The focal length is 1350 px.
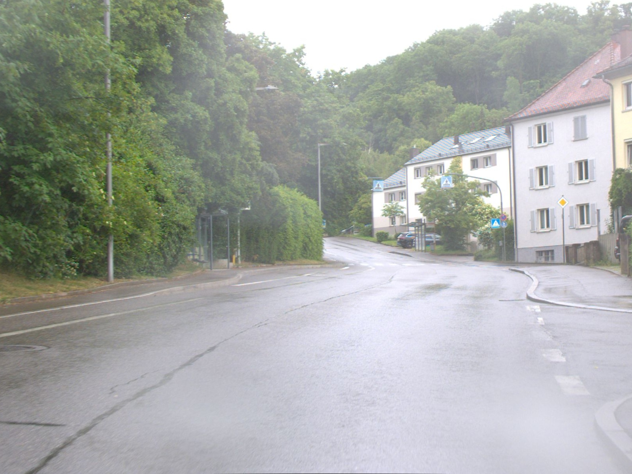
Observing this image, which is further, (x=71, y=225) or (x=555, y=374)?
(x=71, y=225)

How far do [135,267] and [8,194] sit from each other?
5.55 metres

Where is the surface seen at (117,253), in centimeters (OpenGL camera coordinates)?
(-469, -39, -3203)

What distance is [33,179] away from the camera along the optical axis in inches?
1070

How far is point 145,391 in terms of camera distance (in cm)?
1201

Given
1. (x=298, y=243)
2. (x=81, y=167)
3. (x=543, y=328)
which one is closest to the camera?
(x=543, y=328)

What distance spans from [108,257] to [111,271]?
0.35m

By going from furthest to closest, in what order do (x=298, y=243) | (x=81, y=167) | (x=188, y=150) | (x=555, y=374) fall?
(x=298, y=243) > (x=188, y=150) > (x=81, y=167) > (x=555, y=374)

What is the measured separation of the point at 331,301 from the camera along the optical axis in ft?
86.0

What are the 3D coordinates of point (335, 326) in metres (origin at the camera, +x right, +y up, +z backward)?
(0.28, -1.28, -19.52)

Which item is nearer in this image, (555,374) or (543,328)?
(555,374)

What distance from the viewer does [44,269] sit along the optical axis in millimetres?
28954

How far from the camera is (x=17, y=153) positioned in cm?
2750

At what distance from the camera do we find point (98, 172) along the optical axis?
28.2 metres

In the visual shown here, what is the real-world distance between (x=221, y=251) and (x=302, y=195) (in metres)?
19.1

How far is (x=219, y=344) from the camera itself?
53.6 feet

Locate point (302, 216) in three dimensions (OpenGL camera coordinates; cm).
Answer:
(-75, 115, -7685)

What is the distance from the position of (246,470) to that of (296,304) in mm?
16489

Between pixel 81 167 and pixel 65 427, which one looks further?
pixel 81 167

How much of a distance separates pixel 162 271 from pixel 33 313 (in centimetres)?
1357

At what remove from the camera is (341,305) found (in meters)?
24.8

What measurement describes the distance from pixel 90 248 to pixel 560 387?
20355 mm

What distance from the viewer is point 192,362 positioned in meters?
14.5
